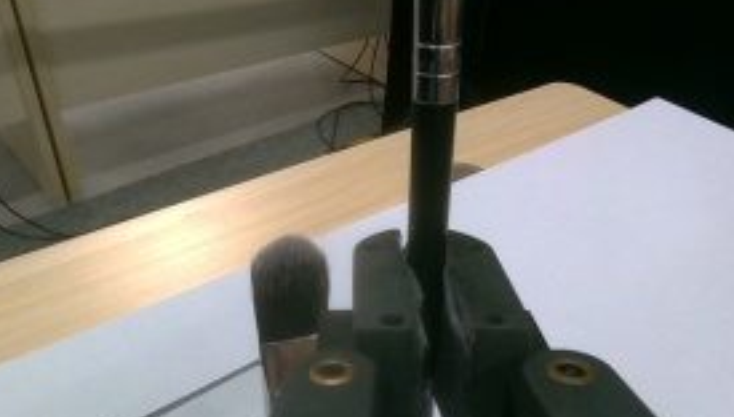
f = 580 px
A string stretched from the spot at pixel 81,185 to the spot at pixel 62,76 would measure 0.3 meters.
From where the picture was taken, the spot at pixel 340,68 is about 2.3 meters away.
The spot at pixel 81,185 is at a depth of 1.5 meters.
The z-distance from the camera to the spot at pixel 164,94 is 1.9 meters.
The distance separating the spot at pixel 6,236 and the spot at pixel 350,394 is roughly 1.5 meters.
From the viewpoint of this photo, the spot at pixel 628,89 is 1.1 meters away.
